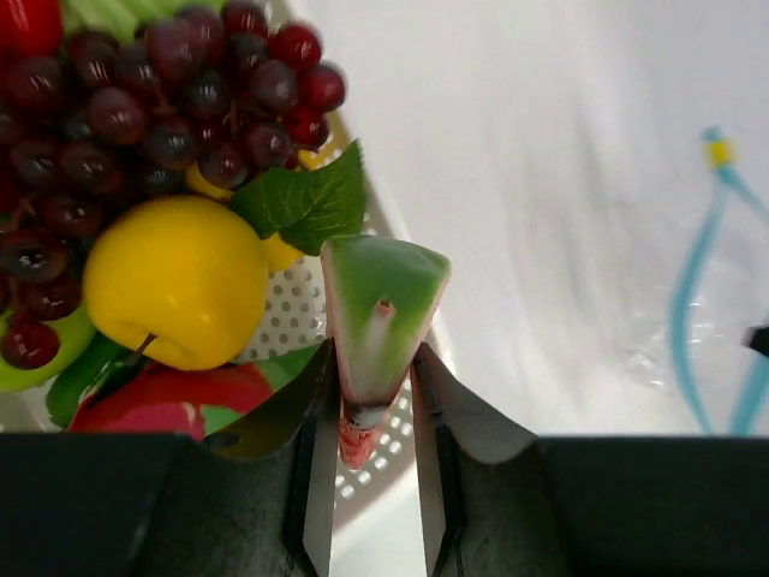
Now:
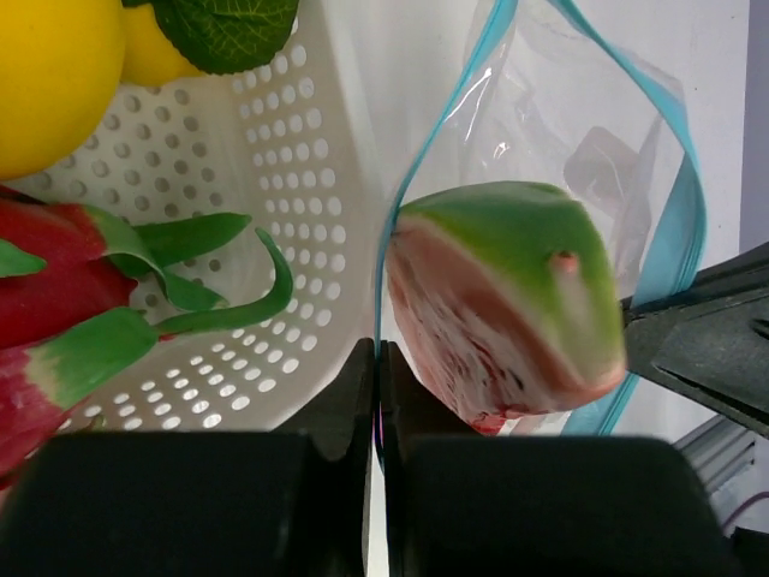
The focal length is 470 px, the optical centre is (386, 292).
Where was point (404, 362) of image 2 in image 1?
on the gripper
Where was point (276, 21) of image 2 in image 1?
[354, 224]
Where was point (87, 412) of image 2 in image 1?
hidden
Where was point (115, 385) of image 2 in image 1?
hidden
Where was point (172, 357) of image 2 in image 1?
hidden
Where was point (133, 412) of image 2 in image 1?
hidden
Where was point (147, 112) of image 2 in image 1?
[279, 275]
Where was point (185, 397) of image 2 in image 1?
hidden
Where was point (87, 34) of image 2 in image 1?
[251, 281]
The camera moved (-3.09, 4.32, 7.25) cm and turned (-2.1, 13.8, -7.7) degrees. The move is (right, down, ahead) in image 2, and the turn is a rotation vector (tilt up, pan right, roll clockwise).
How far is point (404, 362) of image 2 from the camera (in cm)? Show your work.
Match in image 1: it moves with the camera, so can't triangulate
Depth by eye ≈ 12.2 cm
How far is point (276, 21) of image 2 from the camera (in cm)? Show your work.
Match in image 1: (354, 224)
Lens distortion: small
With the camera's turn undone = (354, 224) rotated by (2.1, -13.8, 7.7) degrees = (247, 191)
Disparity in y = 191 − 21 = 170 px
Pixels from centre = 191 − 292 = -101 px
Depth = (focal length × move down − pixels from centre × move ahead) ÷ disparity = (470 × 4.32 − (-101) × 7.25) ÷ 170 = (2030.4 − (-732.25)) ÷ 170 = 2762.65 ÷ 170 = 16.3 cm
